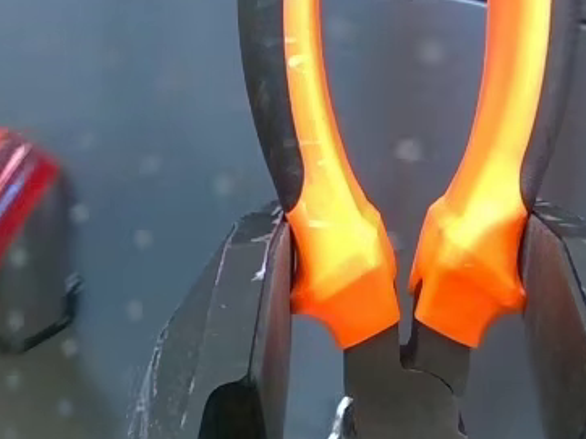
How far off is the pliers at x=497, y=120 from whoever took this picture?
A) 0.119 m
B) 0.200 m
A
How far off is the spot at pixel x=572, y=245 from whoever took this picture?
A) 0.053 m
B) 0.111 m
B
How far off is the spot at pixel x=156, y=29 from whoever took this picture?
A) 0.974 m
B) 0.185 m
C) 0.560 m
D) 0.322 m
B
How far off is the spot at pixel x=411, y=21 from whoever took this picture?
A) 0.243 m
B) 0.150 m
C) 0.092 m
B
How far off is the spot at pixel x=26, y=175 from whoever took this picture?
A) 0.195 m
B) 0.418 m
A
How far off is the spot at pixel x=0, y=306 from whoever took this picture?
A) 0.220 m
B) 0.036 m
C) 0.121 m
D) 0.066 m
A
